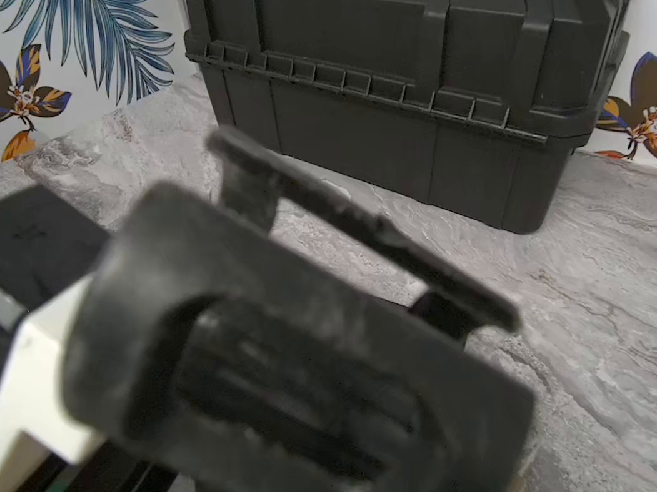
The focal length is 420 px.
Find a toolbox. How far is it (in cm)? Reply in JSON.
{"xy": [404, 74], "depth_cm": 34.6}
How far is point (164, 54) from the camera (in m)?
0.73
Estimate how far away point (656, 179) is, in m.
0.43
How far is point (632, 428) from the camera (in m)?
0.25
